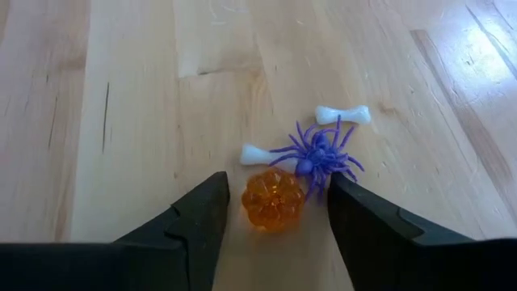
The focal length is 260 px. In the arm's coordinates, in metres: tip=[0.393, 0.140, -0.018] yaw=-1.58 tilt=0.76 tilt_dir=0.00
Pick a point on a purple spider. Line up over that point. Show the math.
Purple spider: pixel (321, 161)
Going straight down, the gripper lands at: (282, 188)
Offset right in the picture ≈ 0.014 m
Offset up in the picture ≈ 0.007 m
Picture right, in the arm's axes = (cos(yaw), sin(yaw)) = (cos(-1.58), sin(-1.58)) = (-0.009, -1.000)
Picture up, in the arm's axes = (-sin(yaw), cos(yaw)) = (1.000, -0.009)
Move = offset right × picture right + offset up × picture up = 0.014 × (-0.009, -1.000) + 0.007 × (1.000, -0.009) = (0.007, -0.014) m
Goal = tip + move = (0.393, 0.140) + (0.007, -0.014) = (0.400, 0.126) m
Length of the move = √(0.007² + (-0.014)²) = 0.016 m
Lined up before the move (within 0.02 m)? 0.016 < 0.02, so yes
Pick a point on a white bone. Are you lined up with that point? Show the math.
White bone: pixel (356, 115)
Going straight down, the gripper lands at: (282, 188)
Offset right in the picture ≈ 0.031 m
Offset up in the picture ≈ 0.028 m
Picture right, in the arm's axes = (cos(yaw), sin(yaw)) = (cos(-1.58), sin(-1.58)) = (-0.009, -1.000)
Picture up, in the arm's axes = (-sin(yaw), cos(yaw)) = (1.000, -0.009)
Move = offset right × picture right + offset up × picture up = 0.031 × (-0.009, -1.000) + 0.028 × (1.000, -0.009) = (0.028, -0.031) m
Goal = tip + move = (0.393, 0.140) + (0.028, -0.031) = (0.421, 0.109) m
Length of the move = √(0.028² + (-0.031)²) = 0.042 m
Lined up (within 0.02 m)? 0.042 ≥ 0.02, so no
